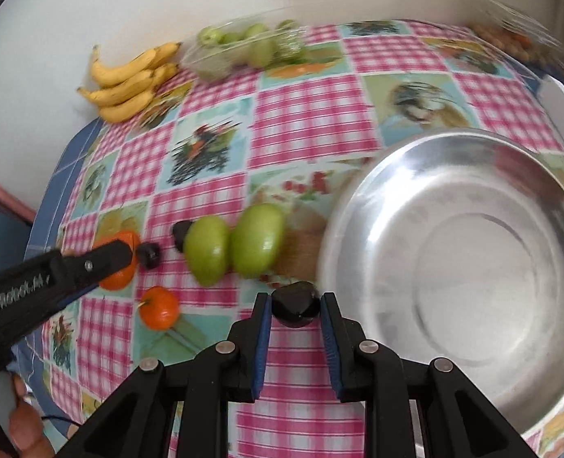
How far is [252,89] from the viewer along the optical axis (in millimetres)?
286

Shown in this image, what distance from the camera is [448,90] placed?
0.668 feet

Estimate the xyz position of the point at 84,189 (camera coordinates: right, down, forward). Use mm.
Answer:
(-365, -75, 352)

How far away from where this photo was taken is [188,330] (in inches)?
7.38

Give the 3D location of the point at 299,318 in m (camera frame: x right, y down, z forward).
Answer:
(0.008, 0.045, 0.119)

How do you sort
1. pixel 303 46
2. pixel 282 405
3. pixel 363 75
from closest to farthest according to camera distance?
pixel 282 405 → pixel 363 75 → pixel 303 46

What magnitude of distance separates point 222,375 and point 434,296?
0.477ft

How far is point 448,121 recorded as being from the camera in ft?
0.626

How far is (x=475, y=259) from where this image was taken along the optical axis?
142 mm

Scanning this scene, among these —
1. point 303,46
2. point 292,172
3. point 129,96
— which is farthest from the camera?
point 129,96

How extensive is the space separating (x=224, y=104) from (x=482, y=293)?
1.117ft

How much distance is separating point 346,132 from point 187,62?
266 mm

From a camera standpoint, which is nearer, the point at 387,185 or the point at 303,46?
the point at 387,185

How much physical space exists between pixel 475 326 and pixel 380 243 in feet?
0.314

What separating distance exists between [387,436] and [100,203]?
0.414 meters

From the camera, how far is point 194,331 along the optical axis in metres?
0.185

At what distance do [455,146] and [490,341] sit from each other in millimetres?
150

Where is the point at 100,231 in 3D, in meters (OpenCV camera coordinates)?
(-0.254, 0.002, 0.281)

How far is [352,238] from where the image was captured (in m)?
0.151

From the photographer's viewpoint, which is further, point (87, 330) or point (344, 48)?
point (344, 48)

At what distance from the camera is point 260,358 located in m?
0.075

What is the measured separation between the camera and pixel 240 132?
260 mm

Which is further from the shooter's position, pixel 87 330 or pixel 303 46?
pixel 303 46
